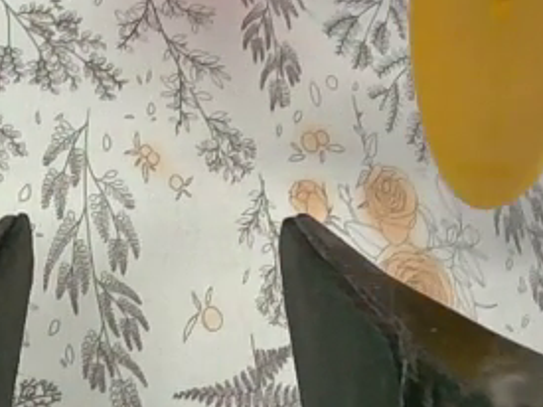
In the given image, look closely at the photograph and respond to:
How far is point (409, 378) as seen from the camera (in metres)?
0.081

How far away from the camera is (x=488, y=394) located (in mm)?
71

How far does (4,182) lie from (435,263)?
180mm

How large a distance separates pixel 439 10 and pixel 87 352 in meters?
0.166

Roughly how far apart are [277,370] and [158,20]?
0.144 m

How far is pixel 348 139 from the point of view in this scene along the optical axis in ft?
1.101

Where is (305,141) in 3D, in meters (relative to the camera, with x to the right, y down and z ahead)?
(0.013, -0.026, 0.325)

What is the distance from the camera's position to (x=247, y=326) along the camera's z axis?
0.290 meters

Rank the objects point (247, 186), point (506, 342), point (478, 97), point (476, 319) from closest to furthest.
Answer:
1. point (506, 342)
2. point (478, 97)
3. point (247, 186)
4. point (476, 319)

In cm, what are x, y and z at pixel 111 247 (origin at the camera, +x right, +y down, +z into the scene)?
(-5.7, 1.6, 27.3)

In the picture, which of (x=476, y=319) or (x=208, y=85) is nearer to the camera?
(x=208, y=85)

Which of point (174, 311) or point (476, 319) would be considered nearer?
point (174, 311)

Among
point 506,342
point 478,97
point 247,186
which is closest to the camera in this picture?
point 506,342

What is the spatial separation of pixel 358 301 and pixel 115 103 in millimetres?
204

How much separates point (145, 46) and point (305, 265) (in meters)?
0.192

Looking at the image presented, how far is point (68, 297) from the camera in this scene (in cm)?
26.1

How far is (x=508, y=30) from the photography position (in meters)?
0.129

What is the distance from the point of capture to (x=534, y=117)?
0.405ft

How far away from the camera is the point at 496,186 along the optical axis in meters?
0.136

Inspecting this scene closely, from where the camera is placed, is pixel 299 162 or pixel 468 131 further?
pixel 299 162

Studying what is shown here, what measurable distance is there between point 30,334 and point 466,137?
0.166 metres

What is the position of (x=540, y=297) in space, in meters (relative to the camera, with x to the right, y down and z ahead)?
(0.115, 0.040, 0.359)

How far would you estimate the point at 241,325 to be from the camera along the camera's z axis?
0.289 meters
